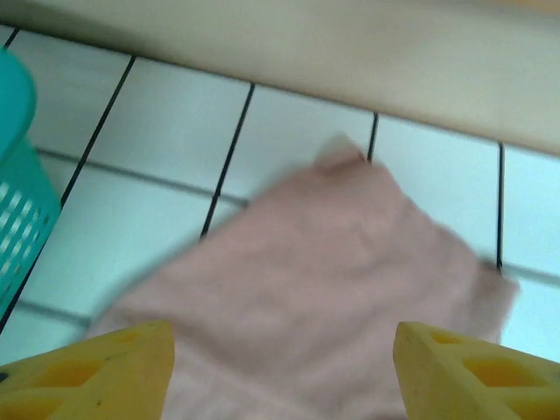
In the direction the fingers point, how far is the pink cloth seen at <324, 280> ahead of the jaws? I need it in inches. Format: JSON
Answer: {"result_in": 4.4}
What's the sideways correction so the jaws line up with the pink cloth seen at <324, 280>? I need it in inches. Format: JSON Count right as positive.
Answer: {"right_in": 1.1}
